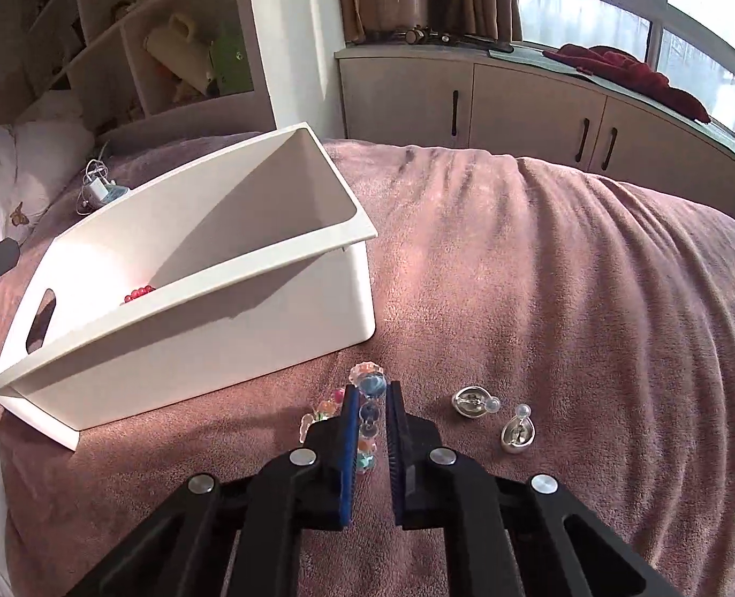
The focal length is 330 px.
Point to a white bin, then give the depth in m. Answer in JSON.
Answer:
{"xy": [246, 328], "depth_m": 0.171}

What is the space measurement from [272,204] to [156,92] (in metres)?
0.681

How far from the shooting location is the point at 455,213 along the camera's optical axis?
0.288 meters

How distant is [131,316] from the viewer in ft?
0.412

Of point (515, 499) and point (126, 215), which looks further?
point (126, 215)

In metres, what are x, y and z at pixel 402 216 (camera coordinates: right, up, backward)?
(0.032, 0.074, -0.289)

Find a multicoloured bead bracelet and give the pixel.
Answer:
(372, 384)

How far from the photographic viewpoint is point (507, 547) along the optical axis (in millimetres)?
42

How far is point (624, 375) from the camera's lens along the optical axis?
0.162 m

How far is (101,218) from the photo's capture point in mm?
226

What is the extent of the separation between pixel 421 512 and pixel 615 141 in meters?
0.964

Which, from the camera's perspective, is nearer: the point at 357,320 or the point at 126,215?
the point at 357,320

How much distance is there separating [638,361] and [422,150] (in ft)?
1.180

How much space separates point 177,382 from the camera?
0.183m

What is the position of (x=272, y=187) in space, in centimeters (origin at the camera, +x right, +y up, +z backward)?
(-8.6, 10.0, -27.8)

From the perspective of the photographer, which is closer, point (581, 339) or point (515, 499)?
point (515, 499)

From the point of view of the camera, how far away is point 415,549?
12.7 centimetres

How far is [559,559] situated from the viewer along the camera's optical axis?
0.036 metres
